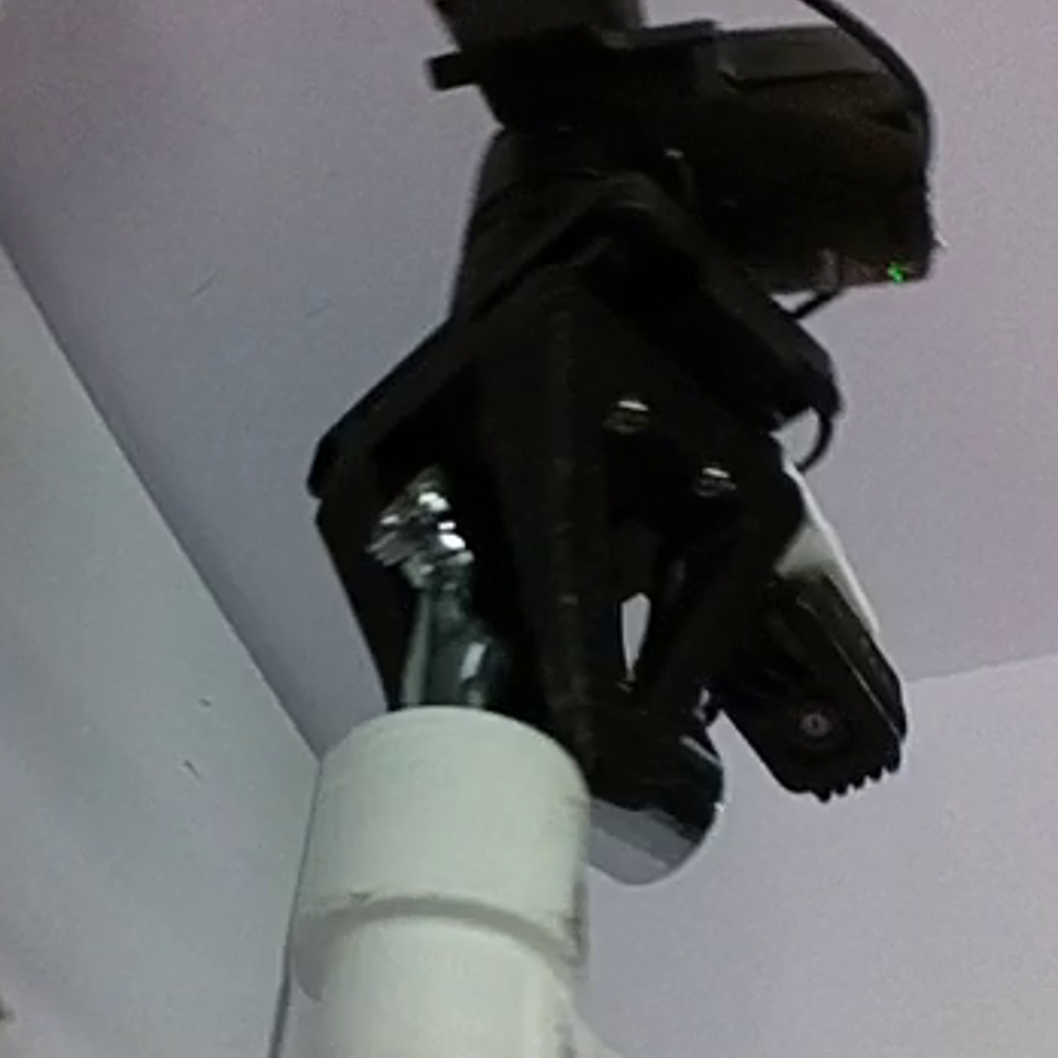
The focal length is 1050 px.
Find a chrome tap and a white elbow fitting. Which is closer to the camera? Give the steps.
Chrome tap: at (445, 618), depth ≈ 16.5 cm
White elbow fitting: at (451, 977), depth ≈ 10.1 cm
Depths: 10.1 < 16.5
Closer to the camera: white elbow fitting
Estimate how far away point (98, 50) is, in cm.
57.8
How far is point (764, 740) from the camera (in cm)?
23.0
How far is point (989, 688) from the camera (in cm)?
87.5
